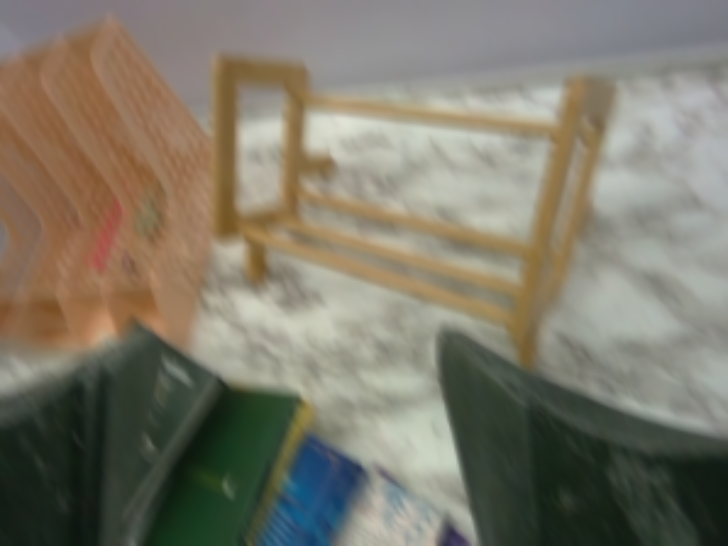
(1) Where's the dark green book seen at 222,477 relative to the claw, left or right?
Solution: Left.
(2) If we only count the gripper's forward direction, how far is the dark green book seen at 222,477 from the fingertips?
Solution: 2.9 inches.
